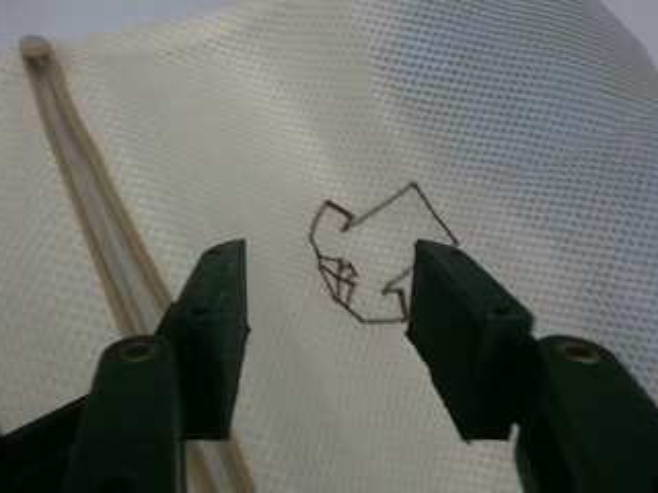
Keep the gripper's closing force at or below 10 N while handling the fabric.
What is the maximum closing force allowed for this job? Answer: 10 N
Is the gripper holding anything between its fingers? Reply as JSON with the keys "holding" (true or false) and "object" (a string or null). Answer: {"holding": false, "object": null}
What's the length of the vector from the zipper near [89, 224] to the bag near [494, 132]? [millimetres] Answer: roughly 180 millimeters
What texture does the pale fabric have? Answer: A fine mesh of small holes
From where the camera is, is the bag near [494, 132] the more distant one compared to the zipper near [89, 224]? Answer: yes
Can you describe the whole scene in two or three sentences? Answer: A pale, cream-white mesh fabric item, which looks like a bag, fills most of the view. A tan zipper-like strip runs down its left side, and a brown stitched line design sits near the middle. Two dark gripper fingers reach in from the lower left and lower right.
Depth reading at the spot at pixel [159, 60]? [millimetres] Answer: roughly 205 millimeters
